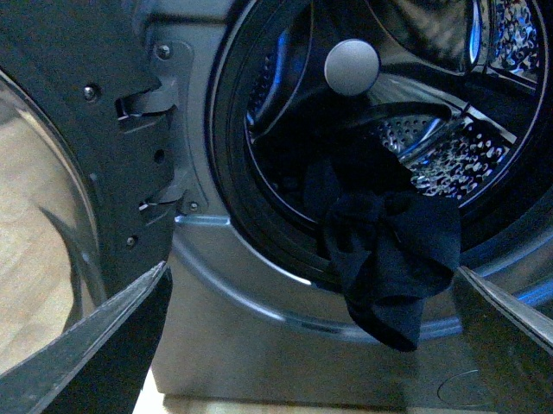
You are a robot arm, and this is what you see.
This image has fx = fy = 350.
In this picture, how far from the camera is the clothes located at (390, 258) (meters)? Approximately 0.384 meters.
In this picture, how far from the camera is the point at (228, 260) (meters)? Approximately 0.380 meters.
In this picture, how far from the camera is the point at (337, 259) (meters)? Approximately 0.405 meters.
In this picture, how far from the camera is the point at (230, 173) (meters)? Approximately 0.328 meters.
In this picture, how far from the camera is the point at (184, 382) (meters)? Approximately 0.521 meters.
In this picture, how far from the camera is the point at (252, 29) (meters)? Approximately 0.256 meters.
